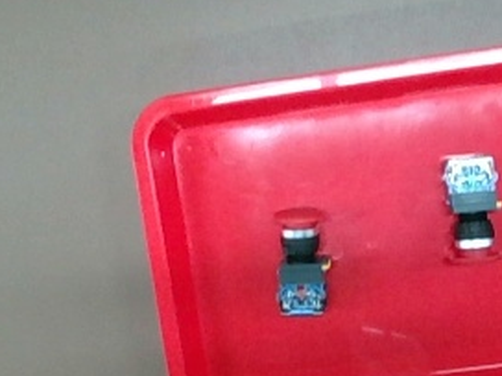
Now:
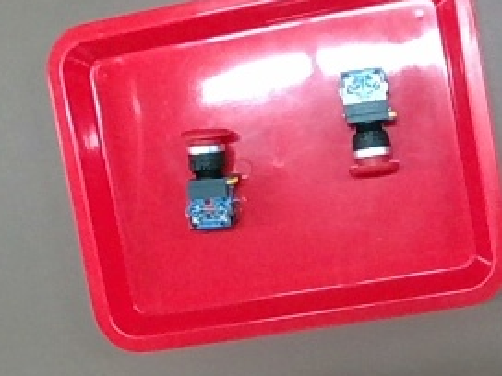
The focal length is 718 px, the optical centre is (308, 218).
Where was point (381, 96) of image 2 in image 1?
[489, 187]
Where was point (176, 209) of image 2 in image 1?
[263, 291]
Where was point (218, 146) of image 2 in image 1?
[313, 230]
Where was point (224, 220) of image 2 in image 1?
[316, 306]
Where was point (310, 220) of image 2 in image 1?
[403, 307]
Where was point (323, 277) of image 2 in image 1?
[414, 366]
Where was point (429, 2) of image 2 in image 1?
out of view
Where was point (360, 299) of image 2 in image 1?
out of view
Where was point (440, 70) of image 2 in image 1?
out of view
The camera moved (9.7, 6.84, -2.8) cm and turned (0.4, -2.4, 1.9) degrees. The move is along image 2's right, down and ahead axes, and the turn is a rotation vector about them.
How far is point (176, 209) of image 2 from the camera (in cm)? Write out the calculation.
Match in image 1: (263, 291)
Lens distortion: small
With the camera's turn undone = (263, 291) rotated by (-0.4, 2.4, -1.9) degrees = (296, 297)
Disparity in x = 296 - 176 = 120 px
Pixels from centre = 296 - 308 = -12 px
Depth = (focal length * move right - pixels from centre * move ahead) / disparity = (718 * 9.7 - (-12) * (-2.8)) / 120 = (6964.6 - 33.6) / 120 = 6931 / 120 = 57.8 cm
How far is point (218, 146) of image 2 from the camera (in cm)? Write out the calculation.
Match in image 1: (313, 230)
Lens distortion: small
With the camera's turn undone = (313, 230) rotated by (-0.4, 2.4, -1.9) degrees = (344, 234)
Disparity in x = 344 - 218 = 126 px
Pixels from centre = 344 - 308 = 36 px
Depth = (focal length * move right - pixels from centre * move ahead) / disparity = (718 * 9.7 - 36 * (-2.8)) / 126 = (6964.6 - (-100.8)) / 126 = 7065.4 / 126 = 56.1 cm
